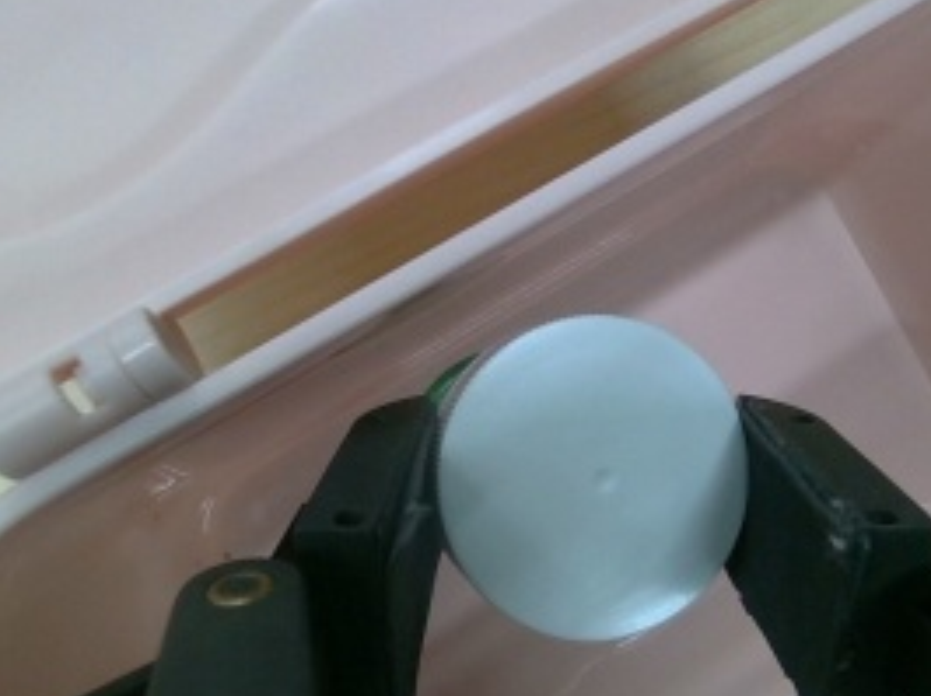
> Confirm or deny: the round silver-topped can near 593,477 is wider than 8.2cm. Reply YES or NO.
NO.
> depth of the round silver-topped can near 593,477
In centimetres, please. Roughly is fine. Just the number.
9
